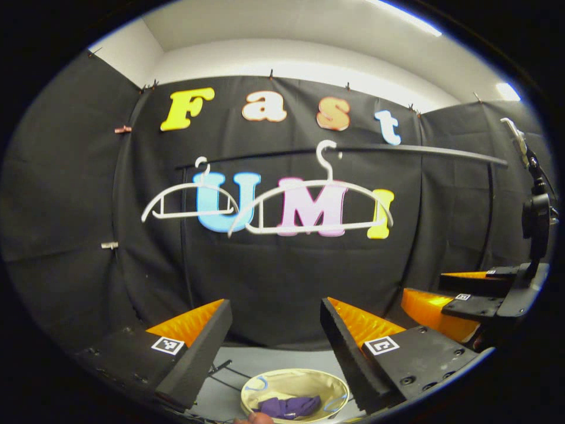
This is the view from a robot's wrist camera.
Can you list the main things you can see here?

There are two white hangers on a rail, colourful letters, a basket with purple cloth in it, and black and orange gripper fingers.

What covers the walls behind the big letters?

Black fabric curtains

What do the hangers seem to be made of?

White plastic

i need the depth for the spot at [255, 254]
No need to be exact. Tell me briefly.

Around 83 centimeters.

